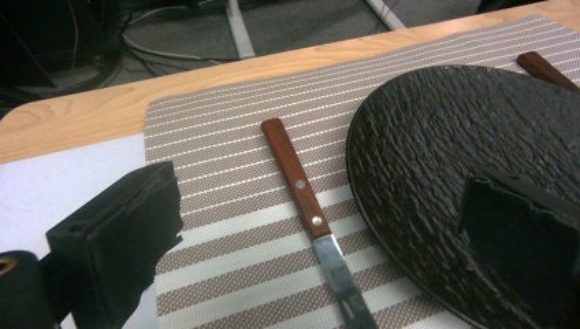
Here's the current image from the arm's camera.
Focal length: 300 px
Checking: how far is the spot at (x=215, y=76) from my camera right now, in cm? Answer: 31.0 cm
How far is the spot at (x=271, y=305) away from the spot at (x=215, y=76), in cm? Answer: 23.5 cm
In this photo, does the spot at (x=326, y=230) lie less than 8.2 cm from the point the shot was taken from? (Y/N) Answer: N
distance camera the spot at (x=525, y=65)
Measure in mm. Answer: 278 mm
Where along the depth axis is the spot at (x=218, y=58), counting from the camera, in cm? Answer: 140.9 cm
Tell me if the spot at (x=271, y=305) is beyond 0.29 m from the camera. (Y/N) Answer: N
